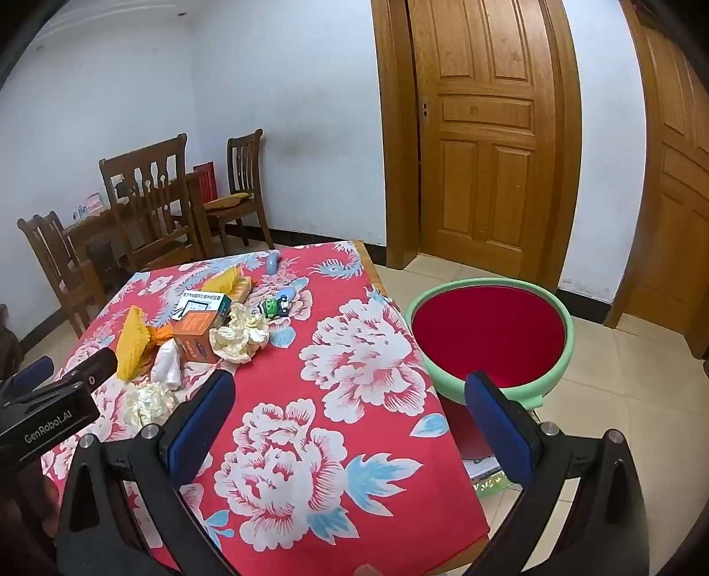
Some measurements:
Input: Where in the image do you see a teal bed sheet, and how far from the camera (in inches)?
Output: Not in view.
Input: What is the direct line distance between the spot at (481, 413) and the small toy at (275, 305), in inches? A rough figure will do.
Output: 12
